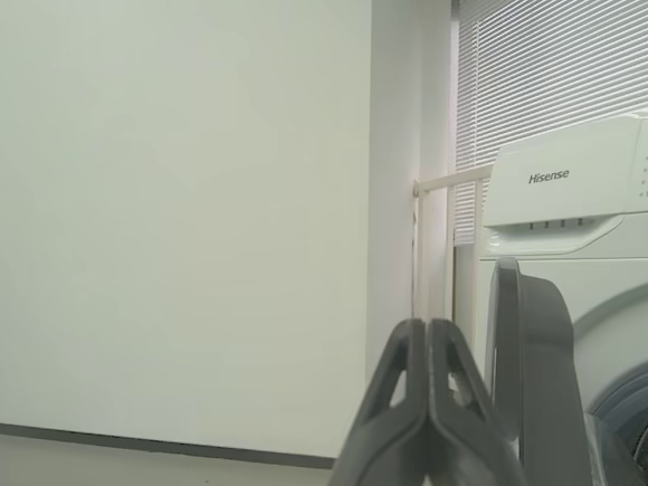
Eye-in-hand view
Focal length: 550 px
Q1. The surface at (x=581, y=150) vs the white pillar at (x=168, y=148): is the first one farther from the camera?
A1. no

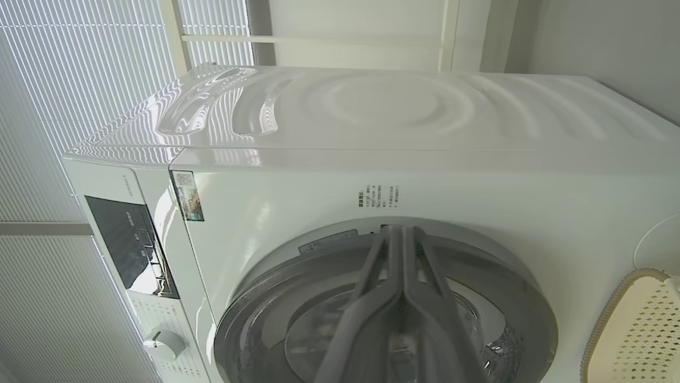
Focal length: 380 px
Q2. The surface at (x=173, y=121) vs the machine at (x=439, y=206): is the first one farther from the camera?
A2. yes

